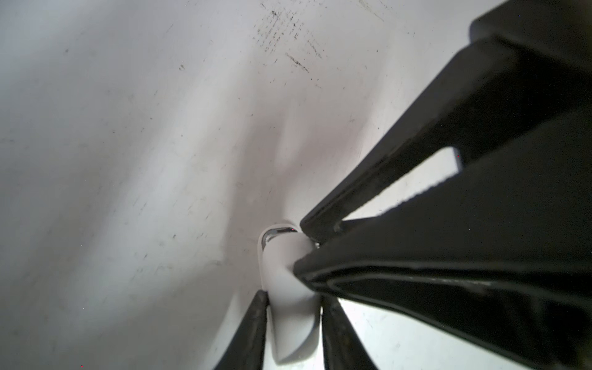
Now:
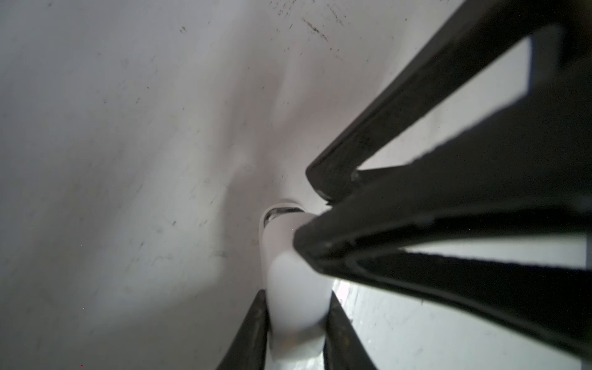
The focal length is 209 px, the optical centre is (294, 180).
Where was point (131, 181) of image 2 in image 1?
[136, 200]
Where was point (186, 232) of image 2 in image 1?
[184, 244]
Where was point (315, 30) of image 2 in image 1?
[297, 63]
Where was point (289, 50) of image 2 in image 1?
[275, 81]
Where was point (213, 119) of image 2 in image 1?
[208, 144]
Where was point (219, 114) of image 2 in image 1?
[214, 139]
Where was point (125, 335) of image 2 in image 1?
[130, 338]
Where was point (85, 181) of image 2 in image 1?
[95, 201]
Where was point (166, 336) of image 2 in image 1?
[166, 338]
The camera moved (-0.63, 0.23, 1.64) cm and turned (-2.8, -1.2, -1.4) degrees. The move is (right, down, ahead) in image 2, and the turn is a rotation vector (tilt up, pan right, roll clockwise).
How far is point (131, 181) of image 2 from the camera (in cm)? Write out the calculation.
Same point in image 1: (136, 200)
Lens distortion: small
With the camera's turn undone = (136, 200) rotated by (2.8, 1.2, 1.4) degrees = (143, 186)
Parallax in x = 143 − 131 = 12 px
Pixels from centre = 143 − 294 = -151 px
Depth = (focal length × move right − pixels from centre × move ahead) ÷ parallax = (209 × (-0.63) − (-151) × 1.64) ÷ 12 = (-131.67 − (-247.64)) ÷ 12 = 115.97 ÷ 12 = 9.7 cm
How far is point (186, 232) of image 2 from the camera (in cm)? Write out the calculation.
Same point in image 1: (184, 244)
Lens distortion: small
With the camera's turn undone = (184, 244) rotated by (2.8, 1.2, 1.4) degrees = (190, 230)
Parallax in x = 190 − 186 = 4 px, too small to triangulate
Estimated depth ≈ 10.2 cm
